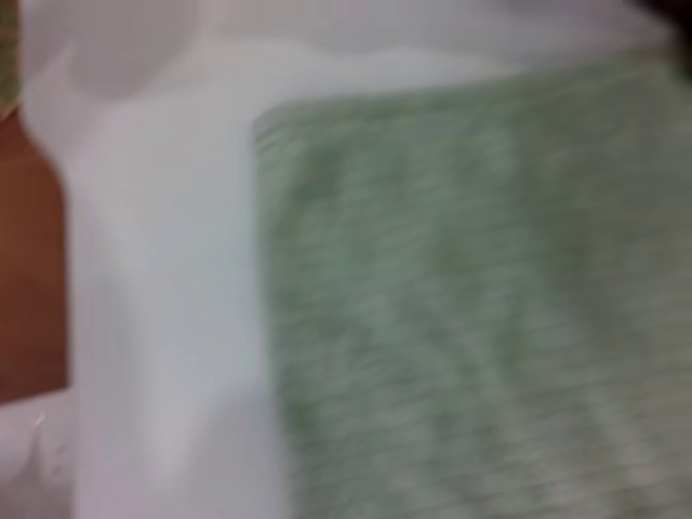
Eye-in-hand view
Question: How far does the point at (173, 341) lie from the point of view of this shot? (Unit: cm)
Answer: 30.0

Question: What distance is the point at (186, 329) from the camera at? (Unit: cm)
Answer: 30.2

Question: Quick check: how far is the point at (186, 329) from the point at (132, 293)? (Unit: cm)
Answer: 3.2

